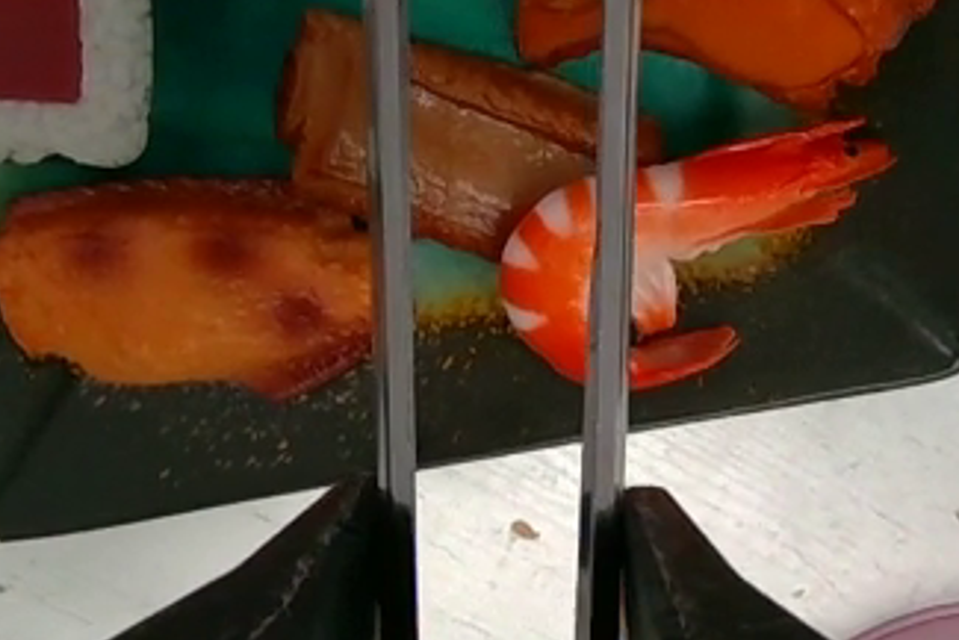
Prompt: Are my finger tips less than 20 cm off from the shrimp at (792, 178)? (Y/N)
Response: Y.

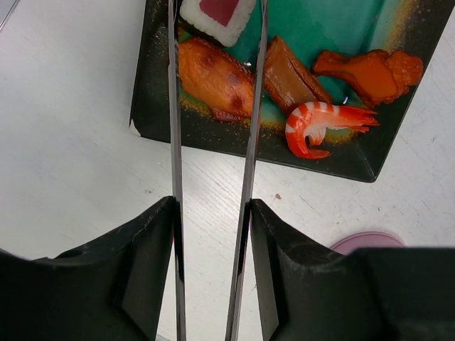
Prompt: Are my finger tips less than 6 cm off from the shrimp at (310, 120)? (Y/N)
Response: N.

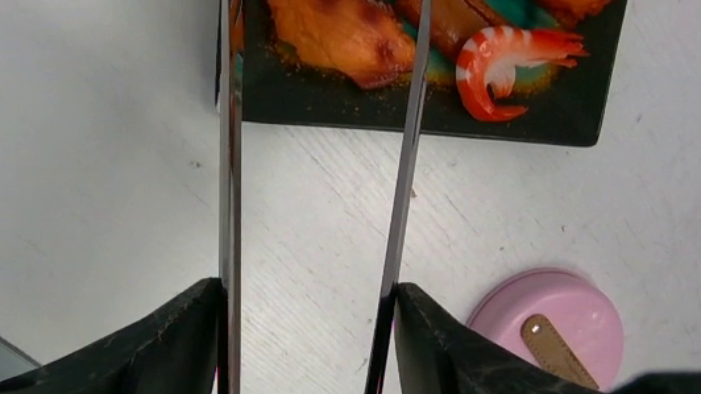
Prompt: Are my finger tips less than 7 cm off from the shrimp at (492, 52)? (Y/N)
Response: N.

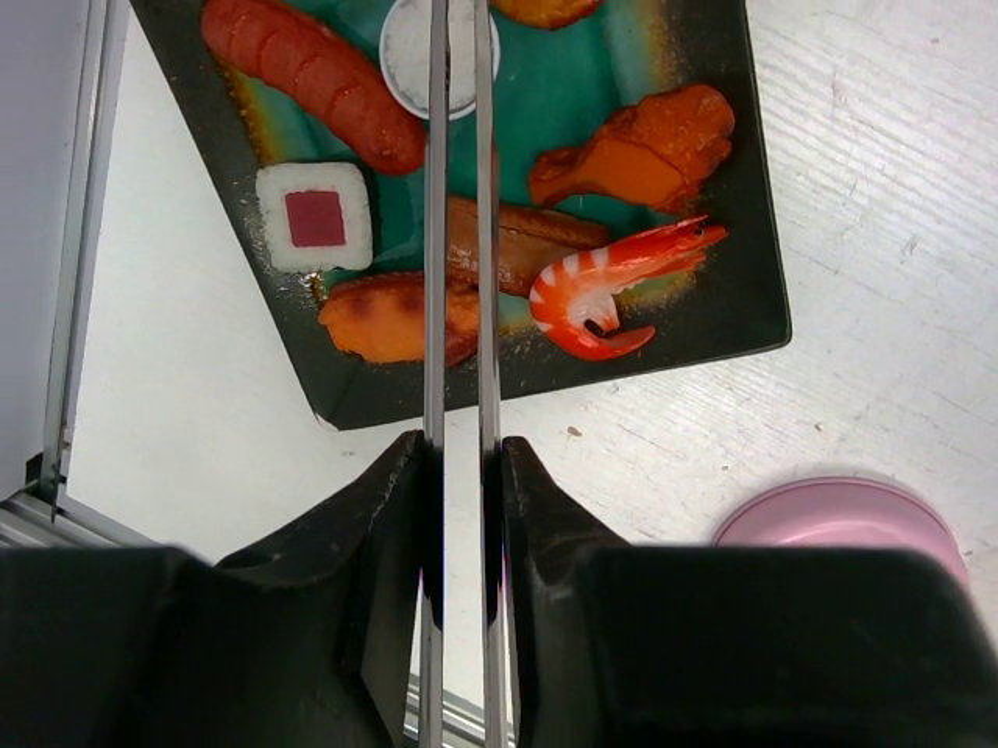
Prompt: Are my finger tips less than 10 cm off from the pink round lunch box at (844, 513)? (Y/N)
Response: N.

